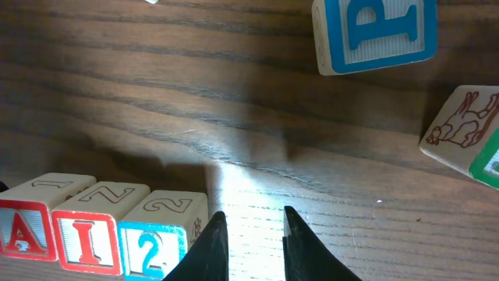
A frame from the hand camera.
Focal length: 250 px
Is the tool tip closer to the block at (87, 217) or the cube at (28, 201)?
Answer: closer: the block
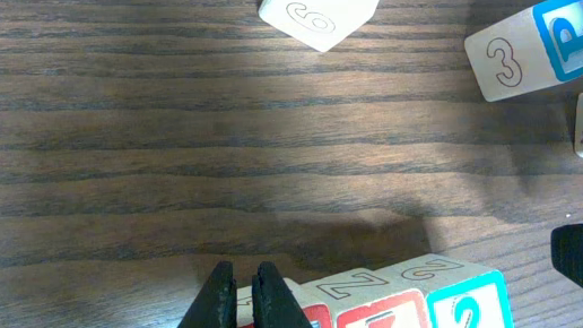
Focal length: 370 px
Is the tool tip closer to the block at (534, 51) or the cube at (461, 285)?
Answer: closer: the cube
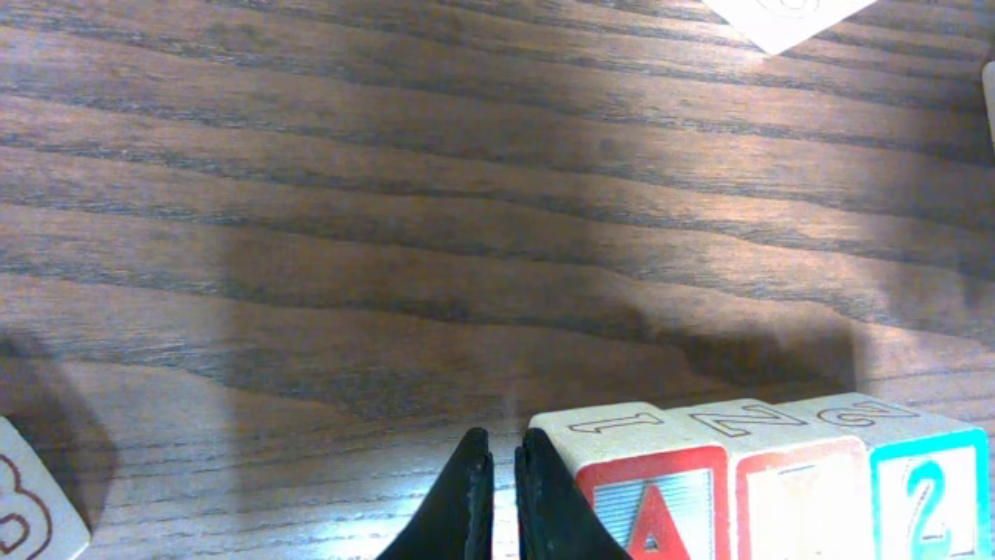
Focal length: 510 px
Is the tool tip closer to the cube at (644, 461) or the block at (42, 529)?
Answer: closer: the cube
